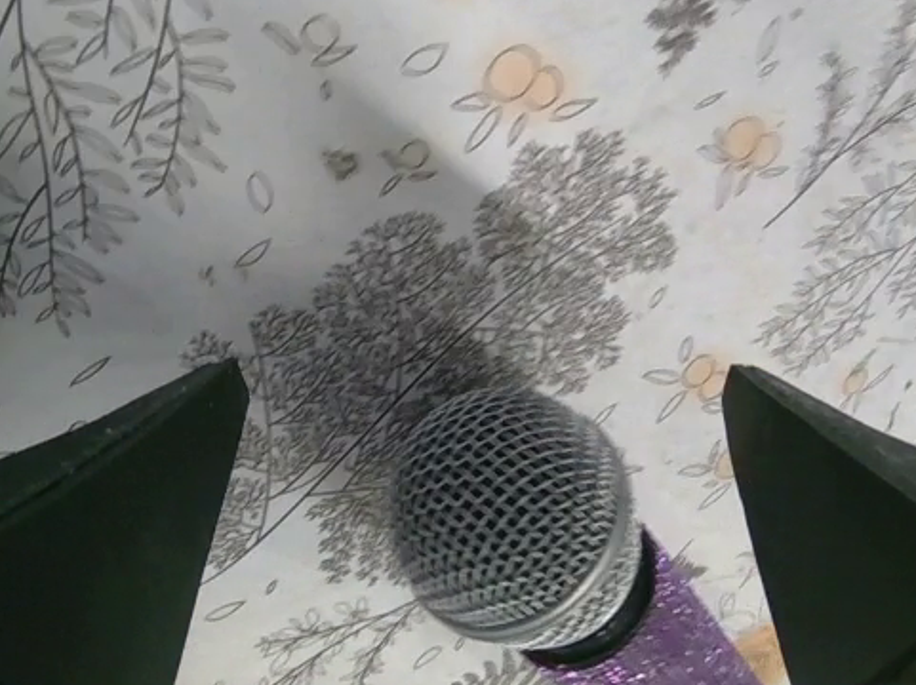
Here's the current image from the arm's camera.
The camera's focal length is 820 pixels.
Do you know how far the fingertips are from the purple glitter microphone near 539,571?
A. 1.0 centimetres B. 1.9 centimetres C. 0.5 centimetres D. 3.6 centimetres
D. 3.6 centimetres
